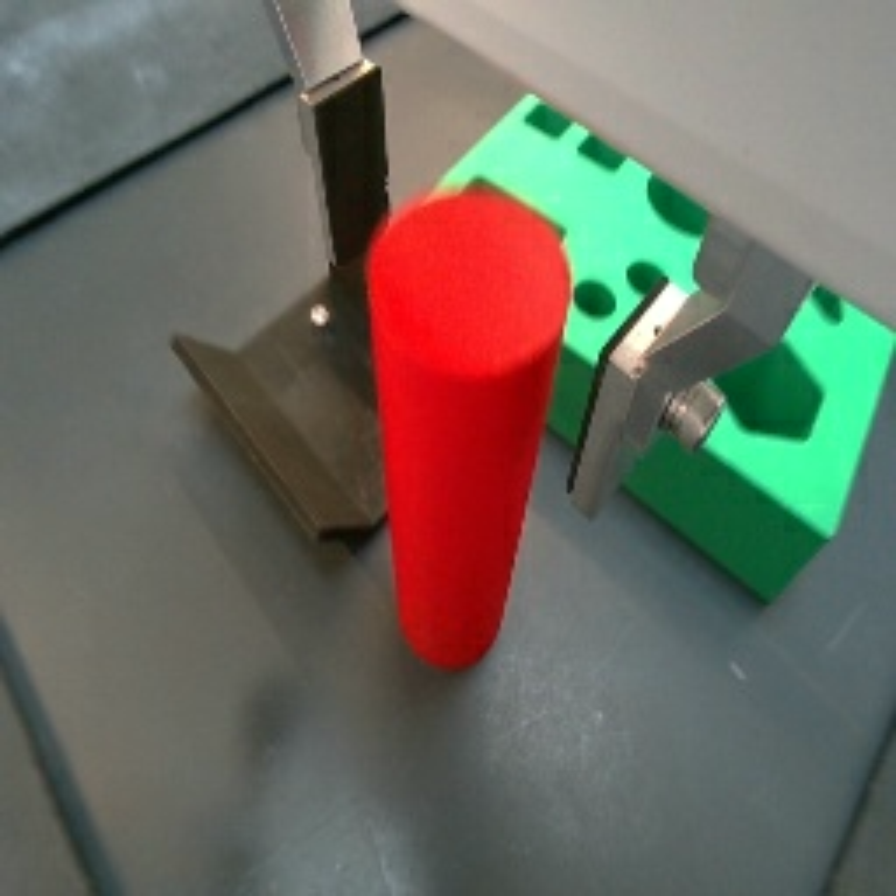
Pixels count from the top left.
Input: Grasp planning: width of the tall red cylinder at pixel <467, 292>?
Output: 43mm
